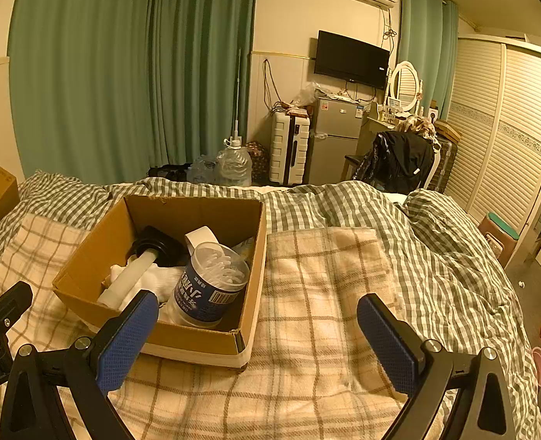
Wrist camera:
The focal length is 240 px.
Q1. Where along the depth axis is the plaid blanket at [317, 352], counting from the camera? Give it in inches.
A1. I'd estimate 9.5in.

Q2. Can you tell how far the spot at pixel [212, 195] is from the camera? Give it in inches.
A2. That's 19.5in.

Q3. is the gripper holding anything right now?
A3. No, the jaws in view are open with nothing between them.

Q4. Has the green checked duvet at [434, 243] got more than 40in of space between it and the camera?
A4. no

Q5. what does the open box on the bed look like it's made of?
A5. It looks like brown cardboard.

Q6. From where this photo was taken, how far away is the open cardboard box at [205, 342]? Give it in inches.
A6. Its depth is about 6.7in.

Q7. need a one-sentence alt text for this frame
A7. Black robot grippers reach over a bed with an open box of odds and ends, with a TV and curtains in the background.

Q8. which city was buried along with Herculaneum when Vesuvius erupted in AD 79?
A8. Pompeii

